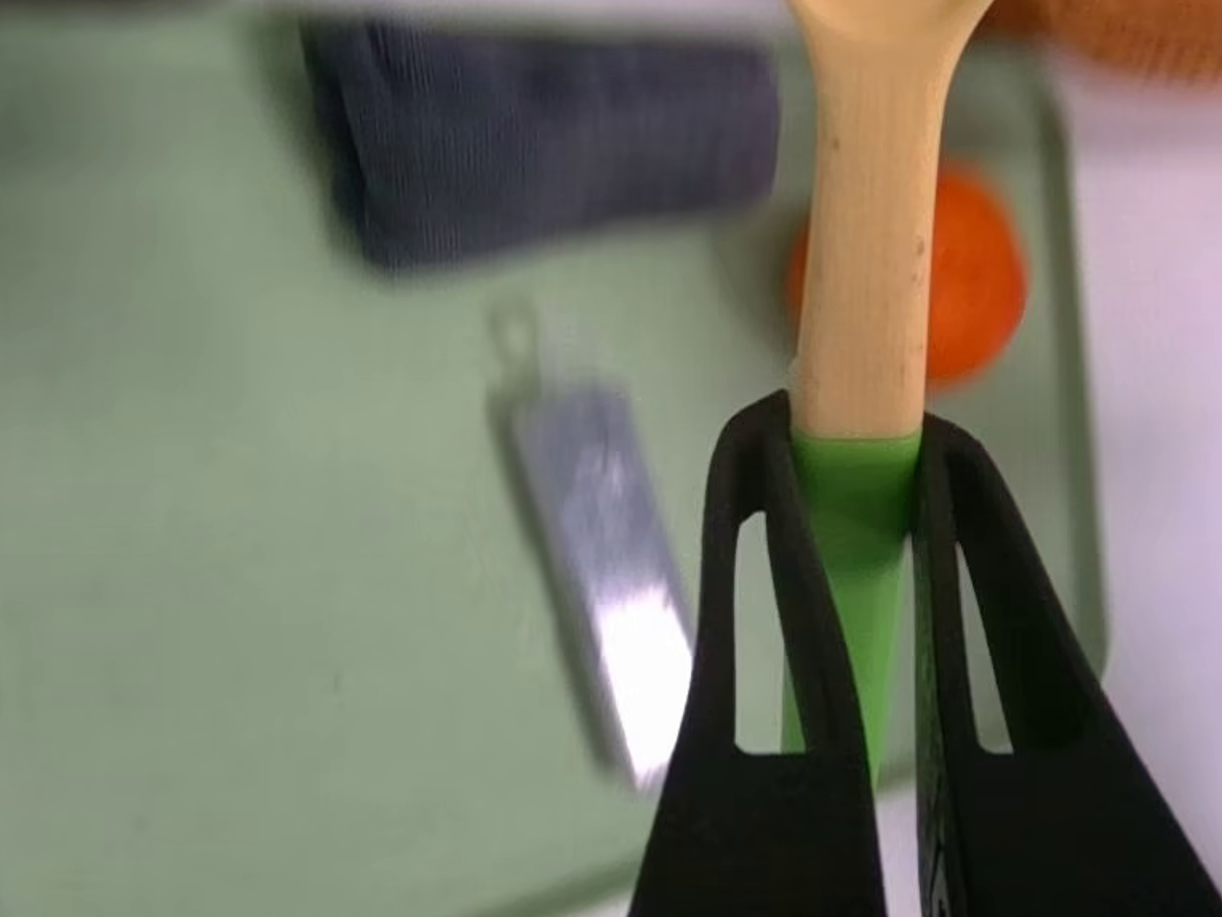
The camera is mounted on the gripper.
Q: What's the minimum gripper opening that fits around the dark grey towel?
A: 49 millimeters
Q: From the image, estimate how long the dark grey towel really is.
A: 120 millimeters
